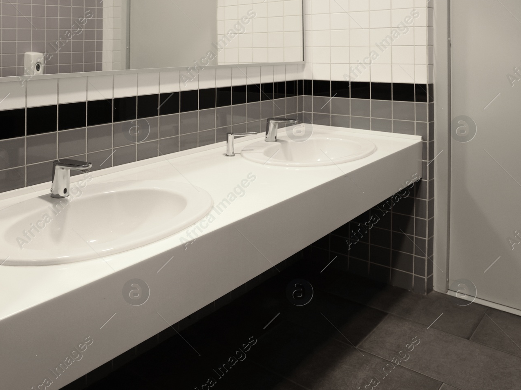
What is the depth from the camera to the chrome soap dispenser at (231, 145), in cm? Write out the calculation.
Opposite edges: (226, 133), (258, 133)
True span across the line of sight ≈ 13.0 cm
Span in the image = 258 − 226 = 32 px
Focal length ≈ 490 px
Distance from the camera = focal length × true span / span in the image = 490 × 13.0 / 32 = 199.1 cm
